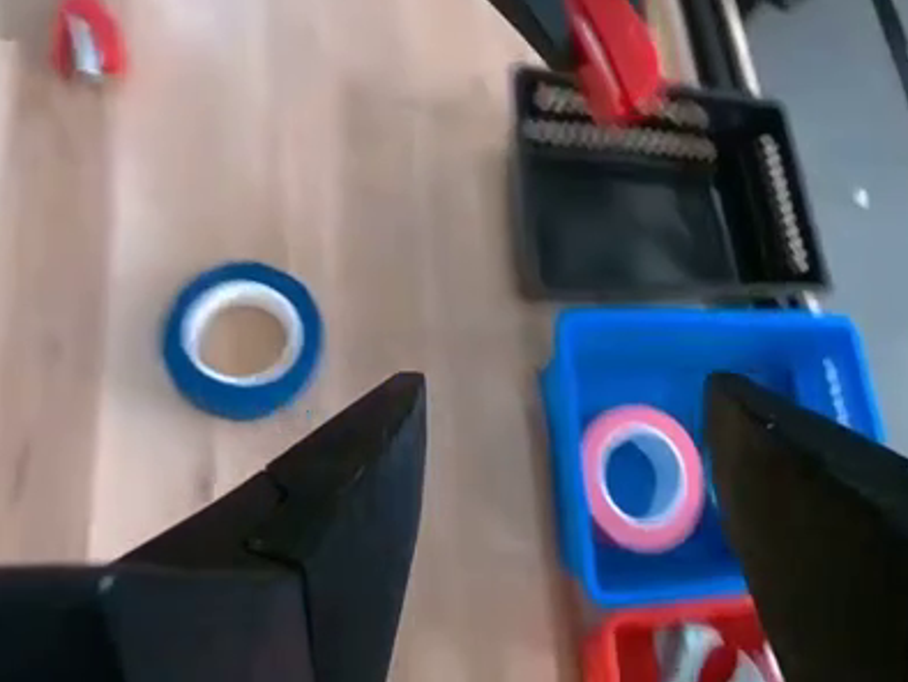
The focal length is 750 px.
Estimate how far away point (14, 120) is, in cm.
32.3
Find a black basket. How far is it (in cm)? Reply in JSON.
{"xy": [662, 201], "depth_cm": 41.4}
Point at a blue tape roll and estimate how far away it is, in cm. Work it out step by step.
Pixel: (238, 284)
Endpoints: (207, 411), (277, 271)
Size in the image = sqrt((277 - 207)**2 + (411 - 271)**2) = 157 px
Physical size ~ 6.2 cm
Depth = focal length * physical size / size in the image = 750 * 6.2 / 157 = 29.6 cm
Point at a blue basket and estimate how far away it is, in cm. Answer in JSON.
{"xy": [637, 355], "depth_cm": 35.1}
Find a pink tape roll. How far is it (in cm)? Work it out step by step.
Pixel: (637, 425)
Endpoints: (642, 406), (642, 551)
Size in the image = 551 - 406 = 145 px
Physical size ~ 6.1 cm
Depth = focal length * physical size / size in the image = 750 * 6.1 / 145 = 31.6 cm
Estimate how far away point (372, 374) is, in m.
0.331
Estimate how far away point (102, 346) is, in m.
0.301
